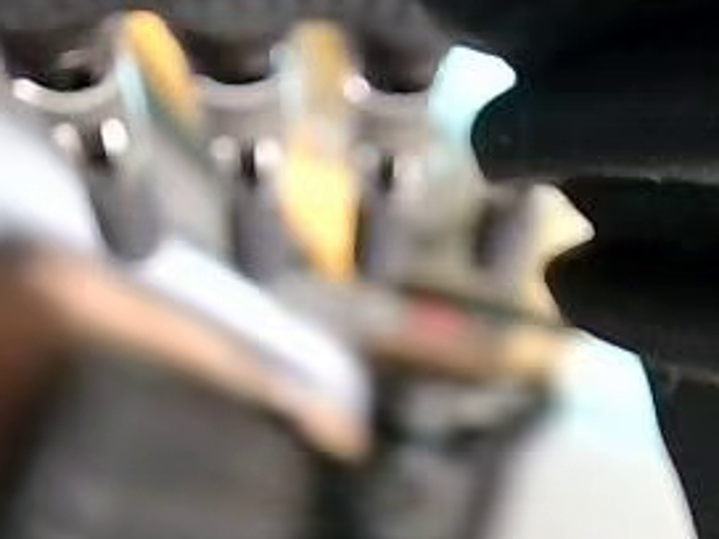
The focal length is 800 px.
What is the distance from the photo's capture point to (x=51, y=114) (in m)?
0.129

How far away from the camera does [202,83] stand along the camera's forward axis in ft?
0.443

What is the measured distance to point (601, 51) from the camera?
0.069m

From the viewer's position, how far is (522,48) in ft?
0.247

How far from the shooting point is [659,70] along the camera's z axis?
64 mm

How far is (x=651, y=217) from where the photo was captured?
0.073 metres
